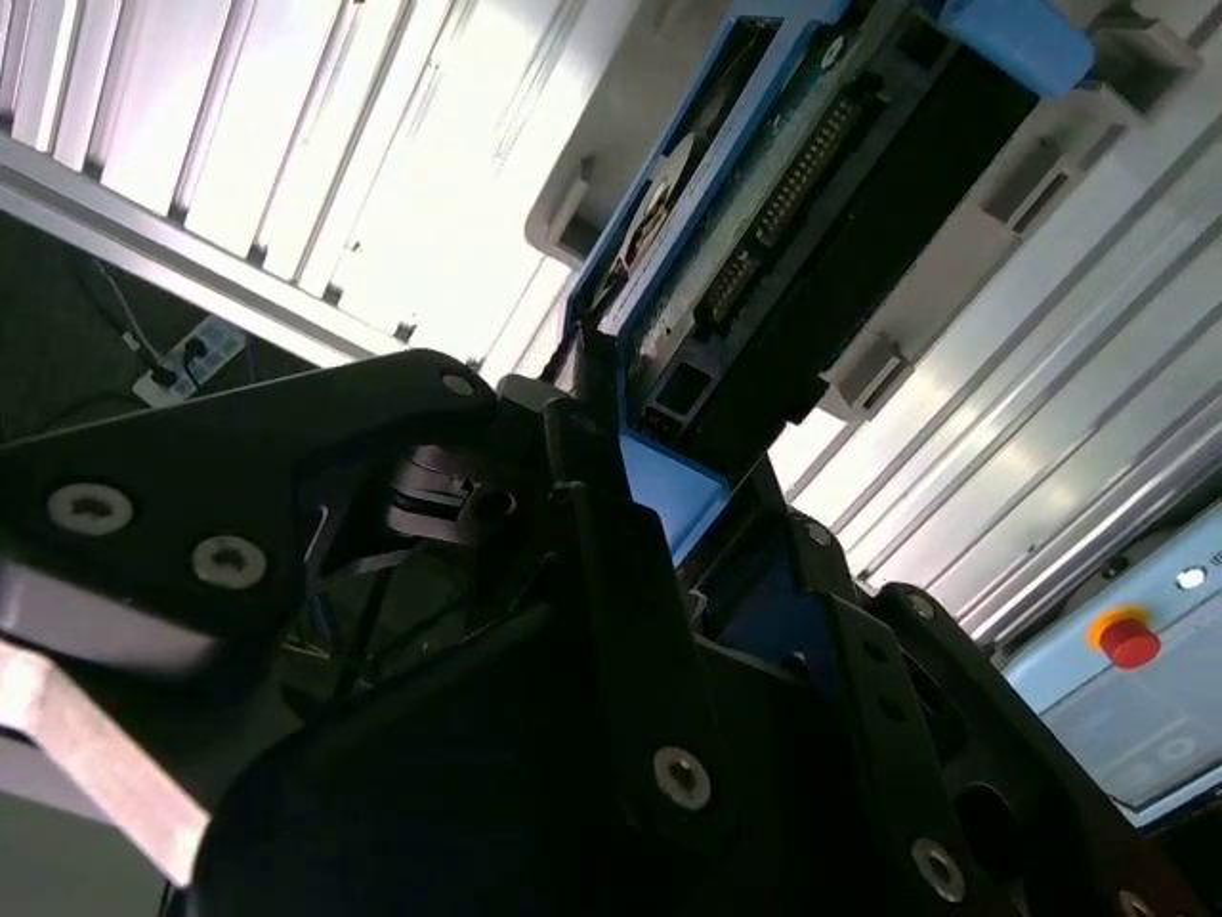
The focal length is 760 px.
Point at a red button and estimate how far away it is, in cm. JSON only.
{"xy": [1131, 644], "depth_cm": 43.7}
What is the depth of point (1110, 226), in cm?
37.0
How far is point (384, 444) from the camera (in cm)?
9.8
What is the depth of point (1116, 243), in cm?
37.5
